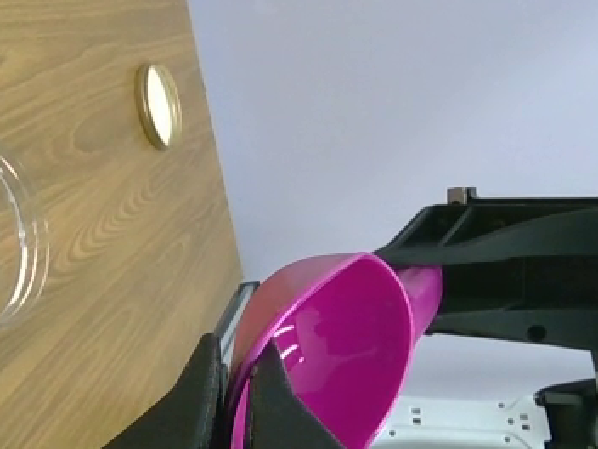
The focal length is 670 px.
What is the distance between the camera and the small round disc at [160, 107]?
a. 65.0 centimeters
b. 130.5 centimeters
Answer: a
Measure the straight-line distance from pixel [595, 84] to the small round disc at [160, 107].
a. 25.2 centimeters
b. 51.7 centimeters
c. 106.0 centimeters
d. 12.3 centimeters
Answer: b
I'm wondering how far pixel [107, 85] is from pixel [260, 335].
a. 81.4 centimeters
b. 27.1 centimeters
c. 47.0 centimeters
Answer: c
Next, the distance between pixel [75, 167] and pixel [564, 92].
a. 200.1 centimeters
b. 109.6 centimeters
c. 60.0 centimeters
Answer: c
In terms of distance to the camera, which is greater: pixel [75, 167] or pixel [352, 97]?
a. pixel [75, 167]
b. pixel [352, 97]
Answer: b
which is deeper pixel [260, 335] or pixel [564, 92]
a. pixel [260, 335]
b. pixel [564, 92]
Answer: b
